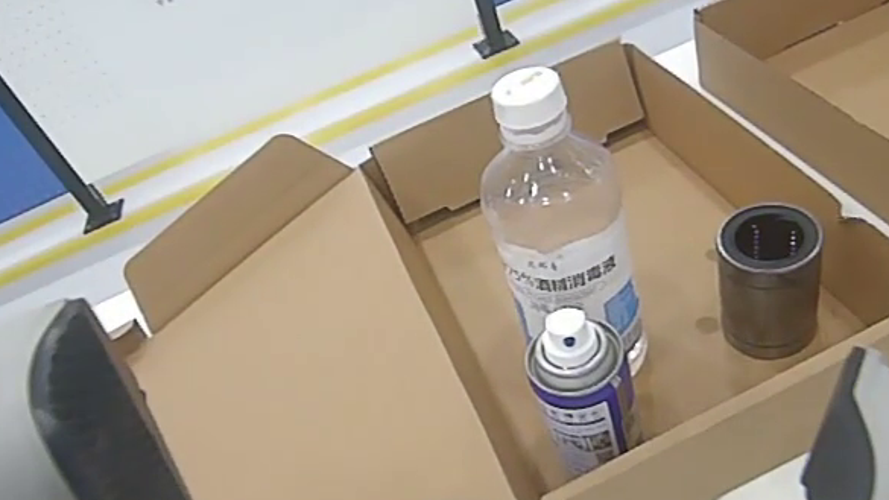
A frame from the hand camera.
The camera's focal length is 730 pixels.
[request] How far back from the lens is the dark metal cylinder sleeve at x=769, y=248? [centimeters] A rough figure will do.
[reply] 38 cm
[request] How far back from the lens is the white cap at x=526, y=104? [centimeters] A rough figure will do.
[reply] 30 cm
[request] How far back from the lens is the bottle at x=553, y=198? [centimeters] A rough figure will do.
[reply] 32 cm
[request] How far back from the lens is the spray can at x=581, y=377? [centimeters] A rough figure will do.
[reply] 30 cm
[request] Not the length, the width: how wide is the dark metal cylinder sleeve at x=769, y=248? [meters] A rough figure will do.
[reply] 0.05 m
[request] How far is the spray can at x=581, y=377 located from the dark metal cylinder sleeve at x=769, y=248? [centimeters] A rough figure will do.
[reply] 15 cm
